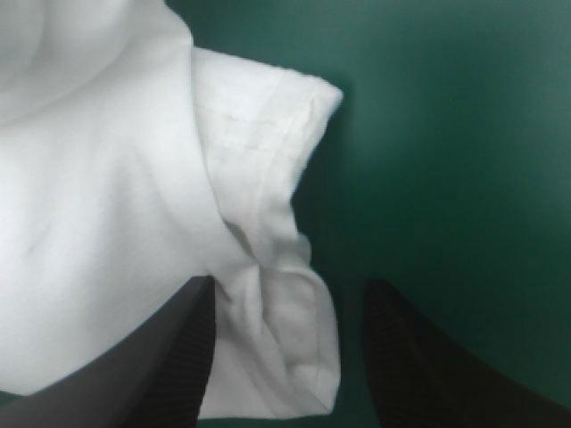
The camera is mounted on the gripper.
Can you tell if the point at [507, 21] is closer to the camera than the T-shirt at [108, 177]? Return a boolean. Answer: True
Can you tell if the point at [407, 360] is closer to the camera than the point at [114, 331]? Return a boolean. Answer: True
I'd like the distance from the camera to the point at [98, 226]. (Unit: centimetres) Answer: Around 11.7 centimetres.
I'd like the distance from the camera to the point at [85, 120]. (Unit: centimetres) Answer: Around 11.6 centimetres.
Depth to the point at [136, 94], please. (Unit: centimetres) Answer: Around 11.2 centimetres.
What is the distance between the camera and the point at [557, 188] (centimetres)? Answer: Around 9.7 centimetres.
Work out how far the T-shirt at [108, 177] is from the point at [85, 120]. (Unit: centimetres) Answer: Around 1.6 centimetres.
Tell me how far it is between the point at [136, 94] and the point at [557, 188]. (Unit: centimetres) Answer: Around 10.1 centimetres.
